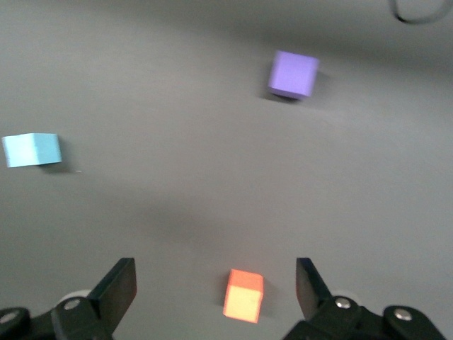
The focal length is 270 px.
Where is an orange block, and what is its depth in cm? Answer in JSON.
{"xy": [244, 295], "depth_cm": 49.8}
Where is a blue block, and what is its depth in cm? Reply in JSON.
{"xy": [32, 149], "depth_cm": 50.8}
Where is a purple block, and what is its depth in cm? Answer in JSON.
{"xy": [293, 73], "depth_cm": 44.7}
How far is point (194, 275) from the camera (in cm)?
56.6
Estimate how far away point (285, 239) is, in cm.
53.8
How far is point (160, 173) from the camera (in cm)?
54.8
